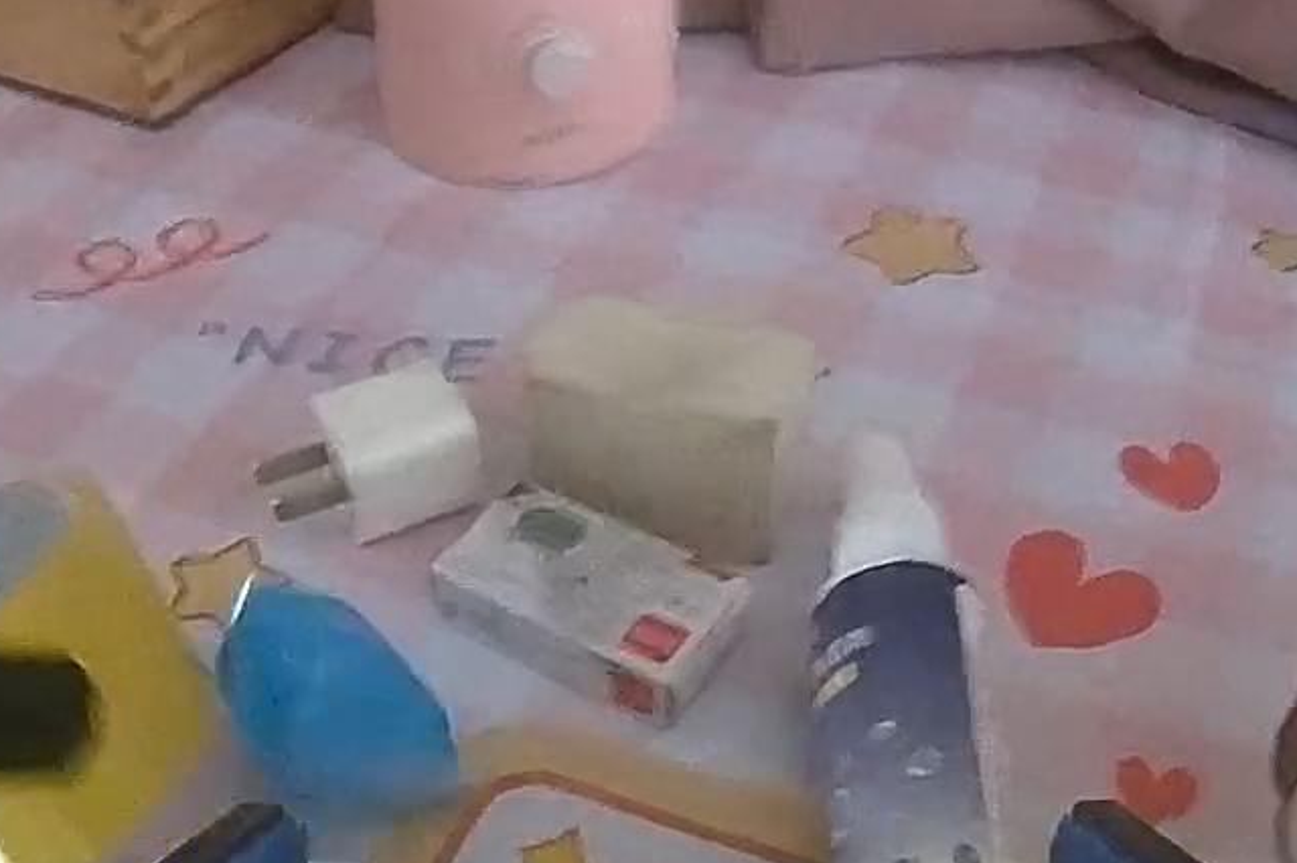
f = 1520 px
Prompt: Gust hitting the blue plastic packet at x=339, y=724 on its centre-facing side: would it move right or left in the photo?
Response: left

Prompt: Suppose the picture is shown in a mirror. Does the blue plastic packet at x=339, y=724 then appear on the right?
Response: yes

